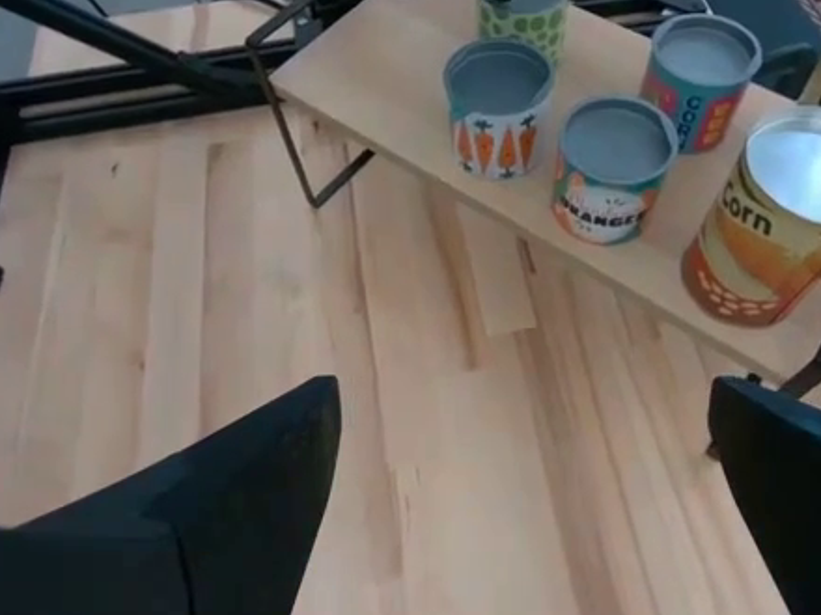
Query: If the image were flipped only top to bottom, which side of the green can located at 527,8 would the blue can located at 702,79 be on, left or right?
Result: right
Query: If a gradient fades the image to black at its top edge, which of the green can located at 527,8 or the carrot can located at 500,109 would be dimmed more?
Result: the green can
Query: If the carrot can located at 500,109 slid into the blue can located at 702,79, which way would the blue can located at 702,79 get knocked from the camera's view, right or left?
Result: right
